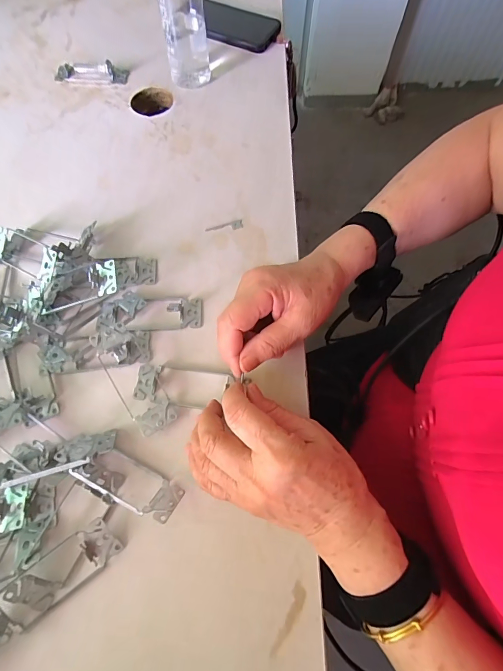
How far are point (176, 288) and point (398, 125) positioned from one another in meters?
1.519

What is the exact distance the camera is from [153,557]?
0.920 feet

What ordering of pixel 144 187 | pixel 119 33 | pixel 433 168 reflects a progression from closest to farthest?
pixel 433 168, pixel 144 187, pixel 119 33

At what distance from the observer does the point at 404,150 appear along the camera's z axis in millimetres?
1487

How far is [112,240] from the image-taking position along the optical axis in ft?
1.314

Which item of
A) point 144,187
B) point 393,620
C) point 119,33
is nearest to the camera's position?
point 393,620

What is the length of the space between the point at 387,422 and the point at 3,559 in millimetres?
352

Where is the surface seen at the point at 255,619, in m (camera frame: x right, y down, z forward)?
(0.003, 0.214, 0.267)

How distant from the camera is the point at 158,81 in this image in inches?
19.84

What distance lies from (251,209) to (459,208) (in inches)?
8.53

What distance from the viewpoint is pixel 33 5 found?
586 millimetres

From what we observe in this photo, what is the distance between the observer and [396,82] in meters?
1.417

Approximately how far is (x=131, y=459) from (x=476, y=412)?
0.876 feet

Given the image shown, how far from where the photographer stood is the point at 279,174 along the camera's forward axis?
0.431 metres

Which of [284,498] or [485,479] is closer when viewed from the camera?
[485,479]

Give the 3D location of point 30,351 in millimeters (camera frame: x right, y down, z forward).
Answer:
(-215, 16, 344)

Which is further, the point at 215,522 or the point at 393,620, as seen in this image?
the point at 215,522

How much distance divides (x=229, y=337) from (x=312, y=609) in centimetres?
21.6

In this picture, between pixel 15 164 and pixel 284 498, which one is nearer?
pixel 284 498

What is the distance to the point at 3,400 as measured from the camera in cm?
32.5

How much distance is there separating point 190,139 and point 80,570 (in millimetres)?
482

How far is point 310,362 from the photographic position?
43.4cm

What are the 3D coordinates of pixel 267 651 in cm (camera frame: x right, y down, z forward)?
(1.1, 23.1, 25.9)
